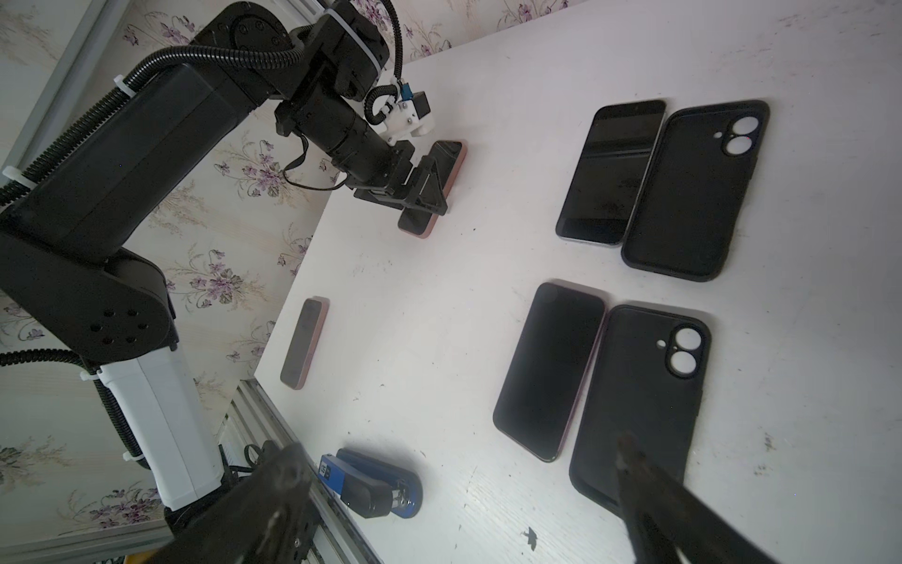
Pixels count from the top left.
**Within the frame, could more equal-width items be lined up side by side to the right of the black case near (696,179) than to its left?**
no

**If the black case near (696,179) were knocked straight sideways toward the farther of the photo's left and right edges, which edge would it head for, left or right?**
left

